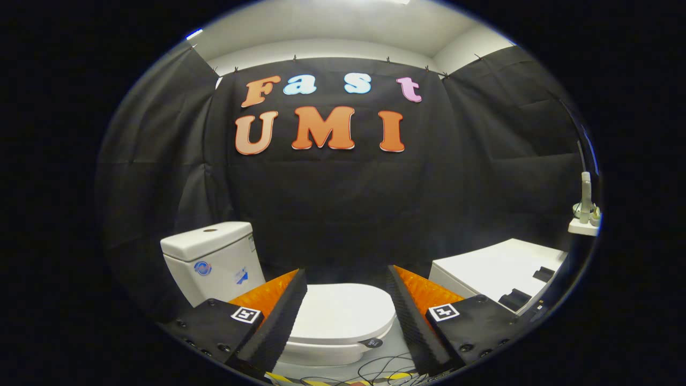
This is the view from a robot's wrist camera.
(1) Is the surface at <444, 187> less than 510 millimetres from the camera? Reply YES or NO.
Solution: NO.
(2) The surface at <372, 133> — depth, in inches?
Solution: 39.6 inches.
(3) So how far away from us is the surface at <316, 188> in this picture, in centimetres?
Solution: 99.1 centimetres.
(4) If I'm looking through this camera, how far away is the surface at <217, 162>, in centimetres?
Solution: 96.1 centimetres.
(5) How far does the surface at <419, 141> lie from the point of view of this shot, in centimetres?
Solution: 103.6 centimetres.
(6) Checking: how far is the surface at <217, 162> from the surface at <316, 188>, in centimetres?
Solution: 77.6 centimetres.
